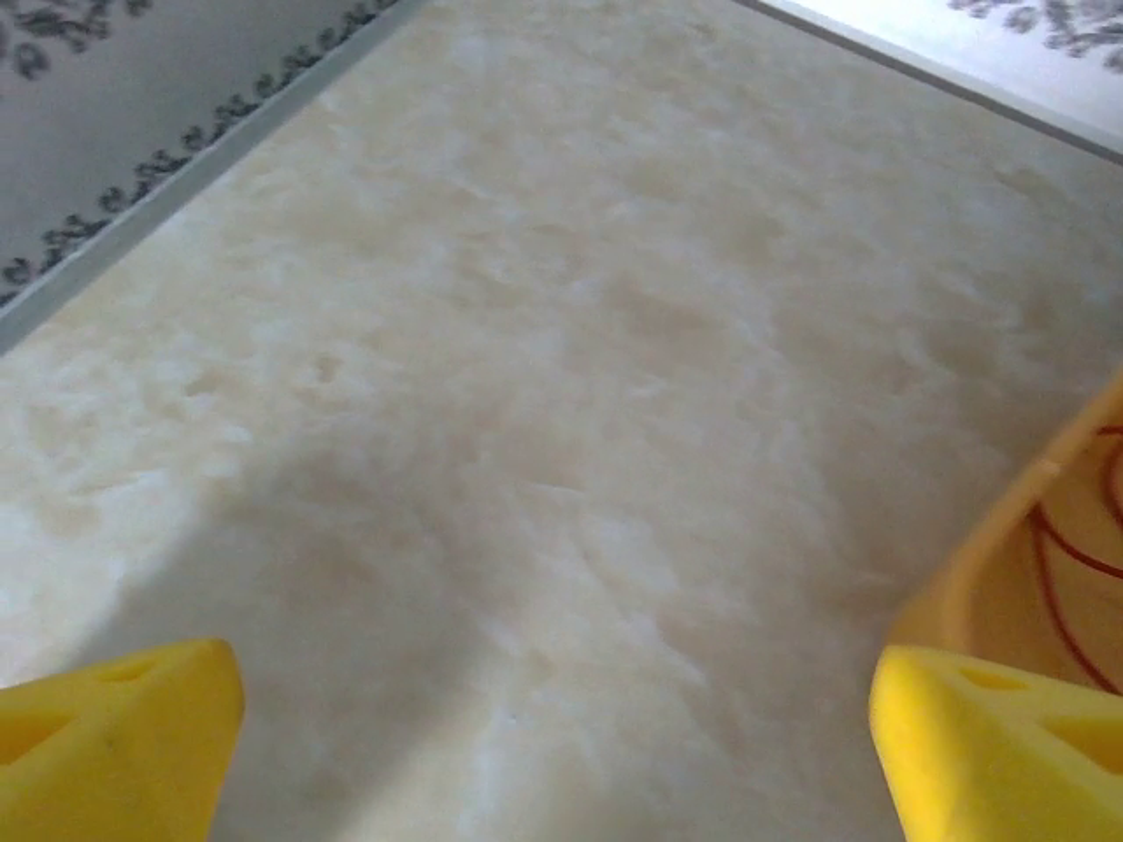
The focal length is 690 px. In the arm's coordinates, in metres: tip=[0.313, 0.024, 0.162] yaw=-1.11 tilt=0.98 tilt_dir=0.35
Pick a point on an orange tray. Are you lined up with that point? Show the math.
Orange tray: at (1009, 562)
Spot straight below the gripper: (479, 760)
Gap right in the picture ≈ 0.206 m
Gap up in the picture ≈ 0.074 m
Picture right, in the arm's axes = (cos(yaw), sin(yaw)) = (cos(-1.11), sin(-1.11)) = (0.445, -0.896)
Picture up, in the arm's axes = (-sin(yaw), cos(yaw)) = (0.896, 0.445)
Move = gap right · picture right + gap up · picture up = 0.206 · (0.445, -0.896) + 0.074 · (0.896, 0.445) = (0.158, -0.152) m
Target = tip + move = (0.313, 0.024) + (0.158, -0.152) = (0.471, -0.128) m
Distance to move = √(0.158² + (-0.152)²) = 0.219 m
Lined up (within 0.02 m)? 0.219 ≥ 0.02, so no
